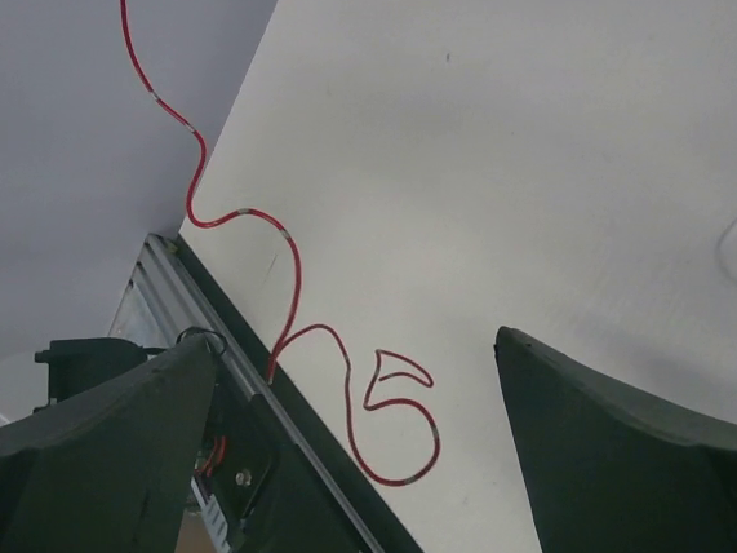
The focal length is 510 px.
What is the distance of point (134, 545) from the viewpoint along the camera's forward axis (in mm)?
94

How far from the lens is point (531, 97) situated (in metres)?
0.301

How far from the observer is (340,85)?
0.437m

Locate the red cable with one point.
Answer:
(192,178)

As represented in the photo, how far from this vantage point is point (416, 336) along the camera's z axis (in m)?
0.324

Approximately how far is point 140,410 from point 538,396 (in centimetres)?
8.7

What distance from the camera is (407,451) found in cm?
31.1

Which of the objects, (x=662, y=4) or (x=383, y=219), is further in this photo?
(x=383, y=219)

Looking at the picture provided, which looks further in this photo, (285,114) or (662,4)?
(285,114)

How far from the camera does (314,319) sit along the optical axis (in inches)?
15.66

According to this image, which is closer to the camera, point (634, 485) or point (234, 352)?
point (634, 485)

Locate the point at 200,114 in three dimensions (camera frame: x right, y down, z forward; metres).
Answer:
(-0.214, -0.207, 0.639)

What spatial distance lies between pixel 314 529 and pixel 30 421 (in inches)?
12.00

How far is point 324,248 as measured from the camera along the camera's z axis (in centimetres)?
40.7

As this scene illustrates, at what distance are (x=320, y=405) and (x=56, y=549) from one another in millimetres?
308

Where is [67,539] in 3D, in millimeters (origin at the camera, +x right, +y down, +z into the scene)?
(-45, 39, 73)

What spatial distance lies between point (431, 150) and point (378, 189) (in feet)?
0.166

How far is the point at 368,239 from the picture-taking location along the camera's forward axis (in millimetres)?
373
